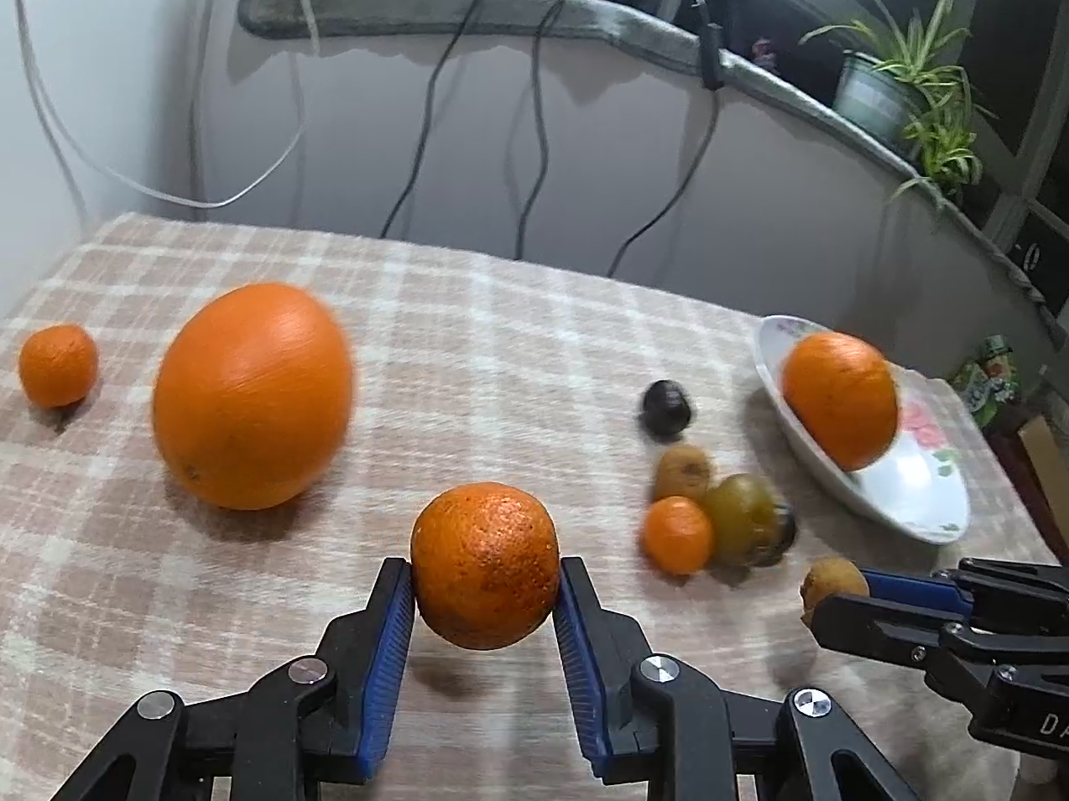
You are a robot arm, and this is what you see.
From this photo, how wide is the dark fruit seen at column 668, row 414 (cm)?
About 2.4 cm

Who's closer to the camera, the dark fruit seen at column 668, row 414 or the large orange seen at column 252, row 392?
The large orange

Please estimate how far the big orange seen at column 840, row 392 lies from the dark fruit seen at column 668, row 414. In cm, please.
About 8.5 cm

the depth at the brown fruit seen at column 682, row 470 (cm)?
About 18.9 cm

